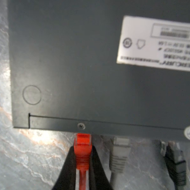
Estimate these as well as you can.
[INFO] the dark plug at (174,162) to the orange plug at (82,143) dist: 8 cm
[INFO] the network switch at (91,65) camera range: 6 cm
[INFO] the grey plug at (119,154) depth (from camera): 8 cm
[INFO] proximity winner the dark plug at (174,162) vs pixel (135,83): pixel (135,83)
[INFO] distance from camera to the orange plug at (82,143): 8 cm
